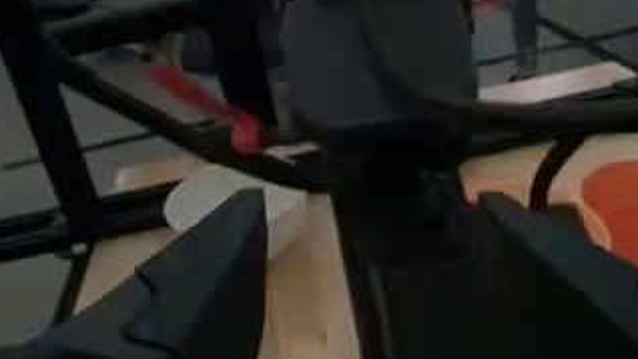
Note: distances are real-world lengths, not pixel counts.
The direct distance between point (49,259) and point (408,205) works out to 687 mm.
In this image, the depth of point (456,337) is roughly 212 mm.
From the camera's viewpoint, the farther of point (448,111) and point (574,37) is point (574,37).
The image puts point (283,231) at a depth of 665 mm.
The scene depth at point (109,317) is 67 mm.
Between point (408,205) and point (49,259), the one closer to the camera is point (408,205).
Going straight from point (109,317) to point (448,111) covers 142 mm.
